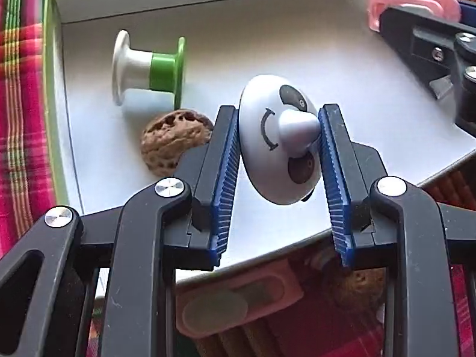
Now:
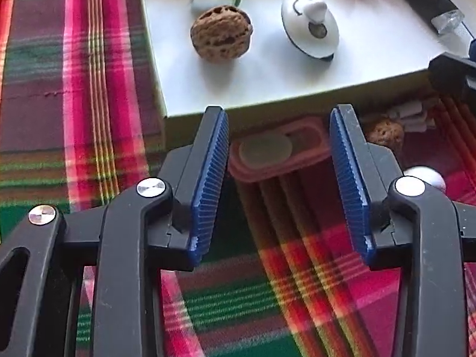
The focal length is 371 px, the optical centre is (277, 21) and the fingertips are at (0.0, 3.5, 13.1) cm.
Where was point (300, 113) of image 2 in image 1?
[260, 261]
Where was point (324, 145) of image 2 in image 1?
[288, 295]
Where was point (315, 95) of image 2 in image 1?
[279, 250]
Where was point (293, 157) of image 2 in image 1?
[250, 315]
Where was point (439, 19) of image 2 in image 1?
[439, 83]
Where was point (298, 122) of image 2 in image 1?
[258, 271]
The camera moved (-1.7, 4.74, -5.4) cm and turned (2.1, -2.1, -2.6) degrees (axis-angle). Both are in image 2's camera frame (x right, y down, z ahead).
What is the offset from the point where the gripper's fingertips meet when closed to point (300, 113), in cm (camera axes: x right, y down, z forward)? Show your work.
Same point in image 1: (260, 261)
Lens distortion: too large to triangulate
Depth by eye: about 15.9 cm
Right of the camera = (x - centre x) * depth / focal length = (300 - 277) * 15.9 / 371 = 1.0 cm
Down from the camera = (y - centre y) * depth / focal length = (113 - 21) * 15.9 / 371 = 3.9 cm
Offset = (right, down, depth) - fingertips = (1.0, 3.9, 15.9) - (0.0, 3.5, 13.1) = (1.0, 0.4, 2.8) cm
If I closed now, would that point be between the fingertips? no
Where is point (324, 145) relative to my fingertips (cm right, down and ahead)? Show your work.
Same point in image 1: (288, 295)
Lens distortion: too large to triangulate
Depth by eye: about 15.6 cm
Right of the camera: about 2.1 cm
Down from the camera: about 5.4 cm
Offset = (right, down, depth) - fingertips = (2.1, 5.4, 15.6) - (0.0, 3.5, 13.1) = (2.1, 1.9, 2.5) cm
If I closed now, would that point be between the fingertips? no
